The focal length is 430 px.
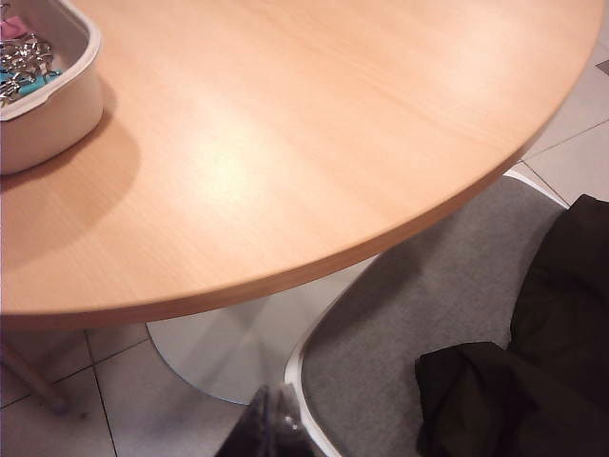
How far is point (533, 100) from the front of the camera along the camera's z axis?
0.279m

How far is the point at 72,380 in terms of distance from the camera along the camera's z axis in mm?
845

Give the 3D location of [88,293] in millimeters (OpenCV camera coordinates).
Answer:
(-107, 32, 211)

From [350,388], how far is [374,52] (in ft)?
1.028

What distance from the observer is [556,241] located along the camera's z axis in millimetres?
520

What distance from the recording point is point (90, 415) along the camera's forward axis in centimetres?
81.1

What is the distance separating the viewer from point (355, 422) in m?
0.421

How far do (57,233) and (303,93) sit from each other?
168 millimetres

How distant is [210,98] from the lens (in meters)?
0.285

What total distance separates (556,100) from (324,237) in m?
0.181

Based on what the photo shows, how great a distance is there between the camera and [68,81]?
22.2 cm

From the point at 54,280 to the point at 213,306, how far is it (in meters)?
0.078

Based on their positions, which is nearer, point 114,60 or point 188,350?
point 114,60

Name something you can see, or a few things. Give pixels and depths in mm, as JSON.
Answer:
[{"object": "rectangular paper box", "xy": [42, 89], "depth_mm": 217}]

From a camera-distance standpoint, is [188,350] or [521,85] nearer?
[521,85]

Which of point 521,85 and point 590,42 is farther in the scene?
point 590,42

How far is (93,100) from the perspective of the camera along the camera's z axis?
0.824 ft

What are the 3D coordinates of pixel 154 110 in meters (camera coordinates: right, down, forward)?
(-0.100, -0.075, 0.279)
